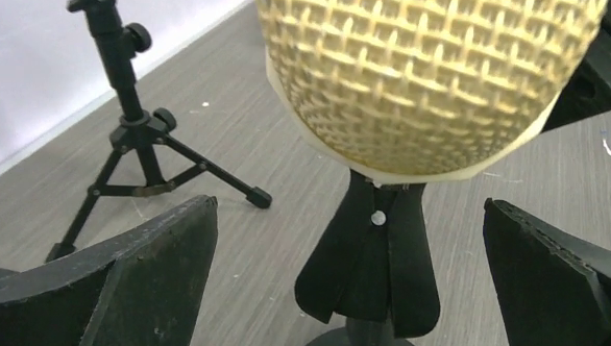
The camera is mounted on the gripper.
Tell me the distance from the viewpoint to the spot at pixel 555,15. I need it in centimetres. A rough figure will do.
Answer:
I'd estimate 7 centimetres.
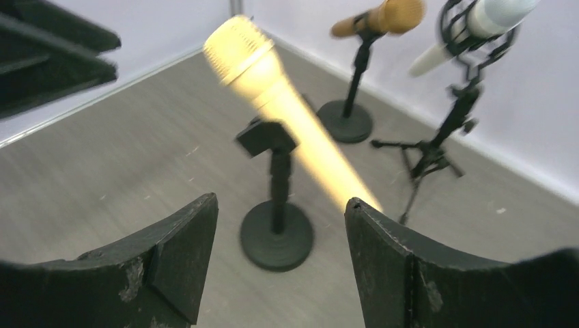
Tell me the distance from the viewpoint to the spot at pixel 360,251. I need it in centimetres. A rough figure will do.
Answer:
I'd estimate 12 centimetres.
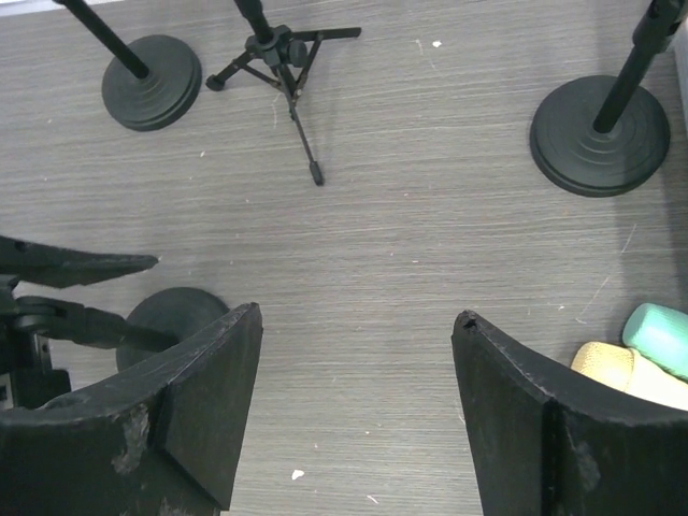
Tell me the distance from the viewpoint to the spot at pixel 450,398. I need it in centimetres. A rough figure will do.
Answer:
I'd estimate 37 centimetres.
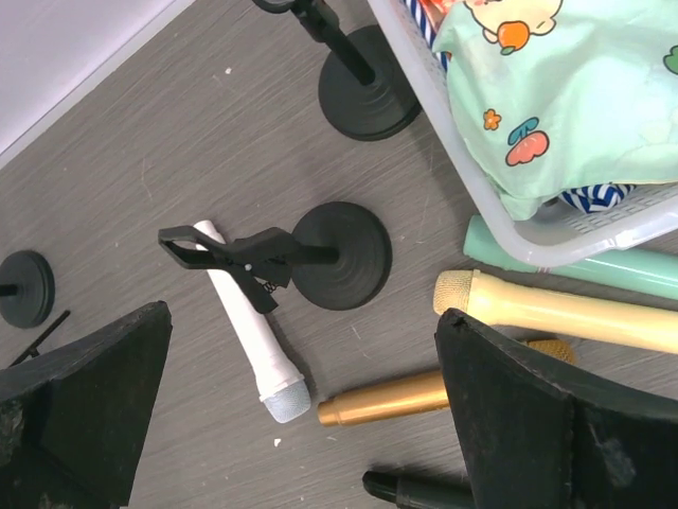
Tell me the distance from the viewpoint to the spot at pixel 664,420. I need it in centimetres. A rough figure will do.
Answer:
I'd estimate 6 centimetres.
